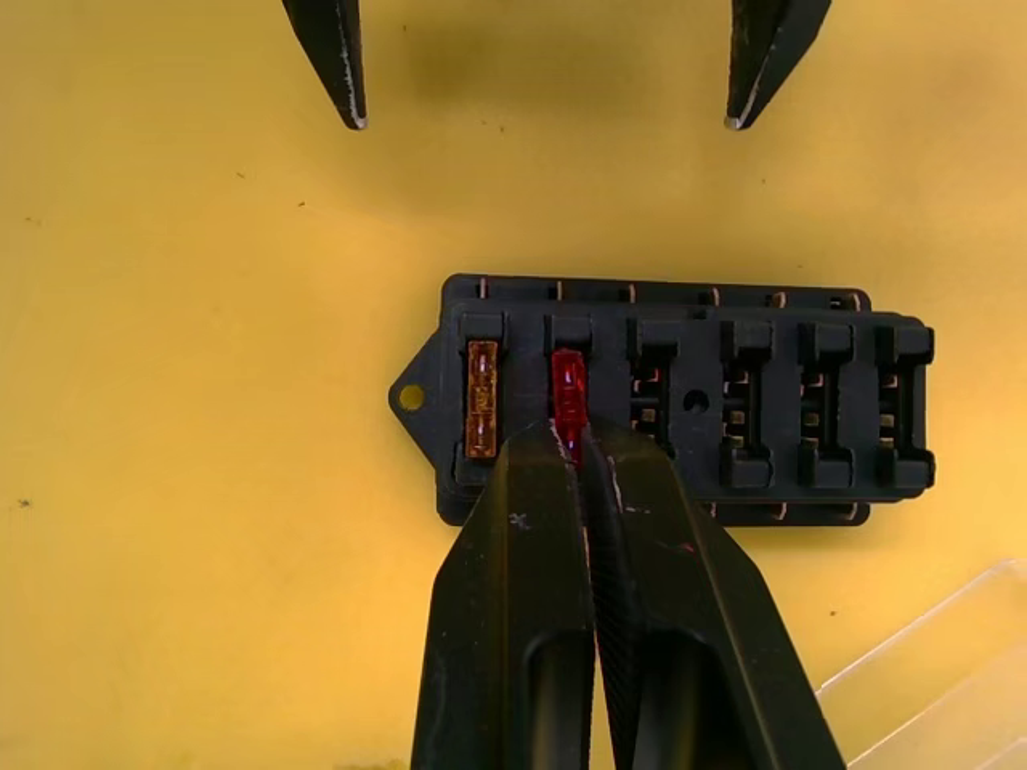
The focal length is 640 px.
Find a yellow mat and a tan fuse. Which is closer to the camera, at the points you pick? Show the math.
Yellow mat: pixel (194, 321), depth: about 12.5 cm
Tan fuse: pixel (483, 400), depth: about 10.3 cm
Compare the depths: 10.3 < 12.5
Answer: tan fuse
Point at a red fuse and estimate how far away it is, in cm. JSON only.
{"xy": [570, 387], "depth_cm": 10.4}
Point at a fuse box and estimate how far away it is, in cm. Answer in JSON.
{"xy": [682, 406], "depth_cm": 10.8}
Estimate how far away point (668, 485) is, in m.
0.075
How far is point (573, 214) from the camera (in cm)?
13.3
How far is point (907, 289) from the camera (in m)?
0.139
